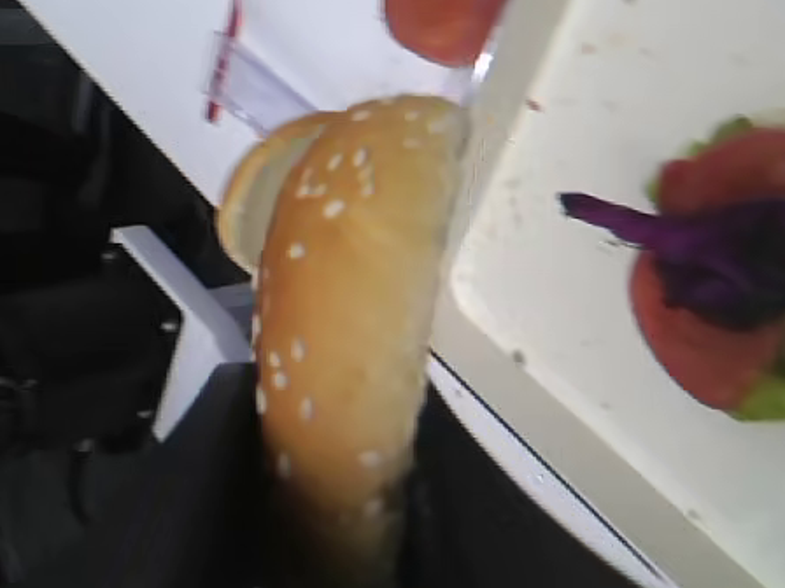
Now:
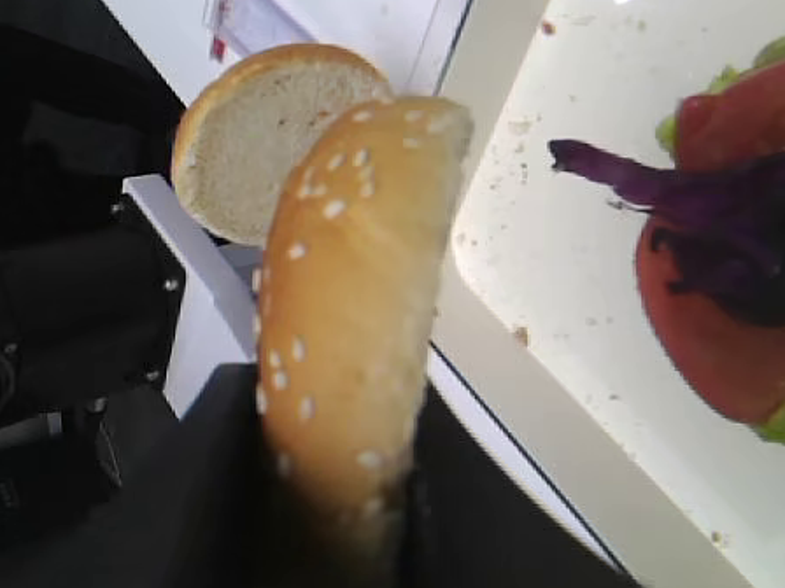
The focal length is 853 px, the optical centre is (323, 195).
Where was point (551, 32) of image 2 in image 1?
[536, 108]
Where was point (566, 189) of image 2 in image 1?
[559, 236]
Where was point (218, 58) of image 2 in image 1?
[210, 119]
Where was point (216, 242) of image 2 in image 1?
[210, 285]
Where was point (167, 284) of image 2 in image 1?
[164, 325]
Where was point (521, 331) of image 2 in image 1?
[518, 354]
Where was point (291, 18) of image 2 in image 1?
[291, 88]
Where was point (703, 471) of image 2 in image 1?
[677, 456]
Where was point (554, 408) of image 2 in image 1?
[550, 415]
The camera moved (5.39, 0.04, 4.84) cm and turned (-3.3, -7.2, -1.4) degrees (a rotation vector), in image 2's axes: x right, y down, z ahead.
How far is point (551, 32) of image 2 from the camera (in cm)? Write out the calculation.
Match in image 1: (536, 108)
Lens distortion: small
Without the rotation = (536, 108) rotated by (3.3, 7.2, 1.4) degrees = (659, 60)
Parallax in x = 659 − 551 = 108 px
Pixels from centre = 659 − 323 = 336 px
Depth = (focal length × move right − pixels from centre × move ahead) / parallax = (853 × 5.39 − 336 × 4.84) / 108 = (4597.67 − 1626.24) / 108 = 2971.43 / 108 = 27.5 cm
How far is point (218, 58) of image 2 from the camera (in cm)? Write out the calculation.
Match in image 1: (210, 119)
Lens distortion: small
Without the rotation = (210, 119) rotated by (3.3, 7.2, 1.4) degrees = (320, 69)
Parallax in x = 320 − 218 = 102 px
Pixels from centre = 320 − 323 = -3 px
Depth = (focal length × move right − pixels from centre × move ahead) / parallax = (853 × 5.39 − (-3) × 4.84) / 102 = (4597.67 − (-14.52)) / 102 = 4612.19 / 102 = 45.2 cm
